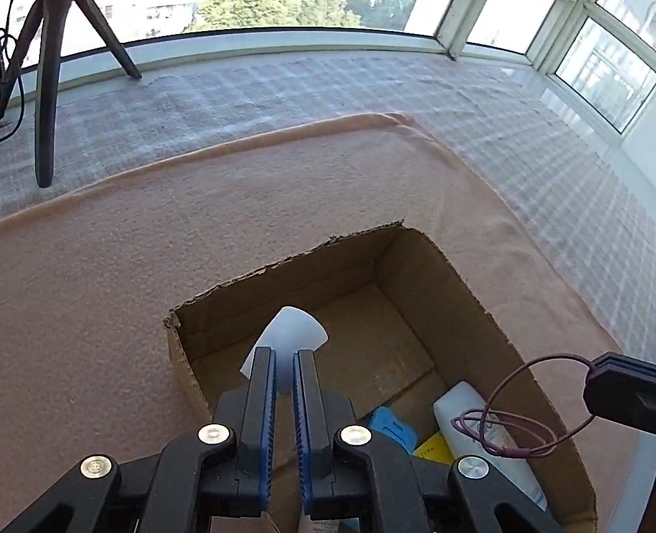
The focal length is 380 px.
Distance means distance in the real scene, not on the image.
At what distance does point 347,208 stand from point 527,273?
8.16 inches

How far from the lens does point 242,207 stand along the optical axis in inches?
11.60

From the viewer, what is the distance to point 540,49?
1.136 meters

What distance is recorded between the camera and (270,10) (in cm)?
47.0

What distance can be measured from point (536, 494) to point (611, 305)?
34.8cm

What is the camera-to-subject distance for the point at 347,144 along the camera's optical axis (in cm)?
39.0

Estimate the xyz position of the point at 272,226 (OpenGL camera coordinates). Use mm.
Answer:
(-43, 31, -292)

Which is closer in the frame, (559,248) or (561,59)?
(559,248)

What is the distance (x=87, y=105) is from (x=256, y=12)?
0.288 metres

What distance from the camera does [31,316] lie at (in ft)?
0.618

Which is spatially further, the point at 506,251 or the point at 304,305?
the point at 506,251

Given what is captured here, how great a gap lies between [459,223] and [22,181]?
0.412m

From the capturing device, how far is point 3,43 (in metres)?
0.204

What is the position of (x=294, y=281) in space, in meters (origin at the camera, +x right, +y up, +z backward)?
(-0.019, -0.008, -0.216)

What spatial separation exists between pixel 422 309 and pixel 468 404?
0.242 feet

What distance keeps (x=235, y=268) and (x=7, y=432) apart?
188 mm

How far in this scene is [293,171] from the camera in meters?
0.337

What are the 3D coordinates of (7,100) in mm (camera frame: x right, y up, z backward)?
(-307, 164, -250)

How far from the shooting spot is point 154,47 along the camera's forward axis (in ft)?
1.265

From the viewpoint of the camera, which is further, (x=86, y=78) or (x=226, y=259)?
(x=86, y=78)

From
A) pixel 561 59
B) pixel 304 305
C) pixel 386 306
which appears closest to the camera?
pixel 304 305

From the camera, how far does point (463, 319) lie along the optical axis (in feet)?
0.775

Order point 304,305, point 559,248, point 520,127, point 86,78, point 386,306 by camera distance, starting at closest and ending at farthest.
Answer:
point 304,305 → point 386,306 → point 86,78 → point 559,248 → point 520,127
